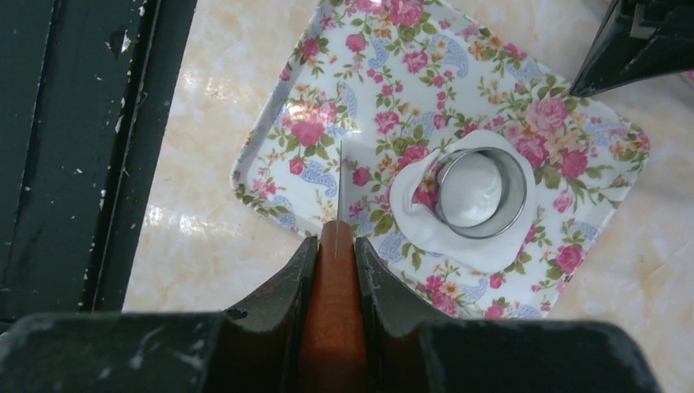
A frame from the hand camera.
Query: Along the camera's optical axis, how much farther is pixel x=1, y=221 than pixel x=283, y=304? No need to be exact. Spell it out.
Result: eight inches
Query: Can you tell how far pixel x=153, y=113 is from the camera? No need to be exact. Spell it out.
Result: eleven inches
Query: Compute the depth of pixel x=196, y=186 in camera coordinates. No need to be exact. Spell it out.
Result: twelve inches
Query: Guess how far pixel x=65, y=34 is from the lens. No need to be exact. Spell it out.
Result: eleven inches
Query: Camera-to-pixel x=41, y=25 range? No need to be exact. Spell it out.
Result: eleven inches
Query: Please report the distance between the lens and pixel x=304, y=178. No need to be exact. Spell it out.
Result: twelve inches
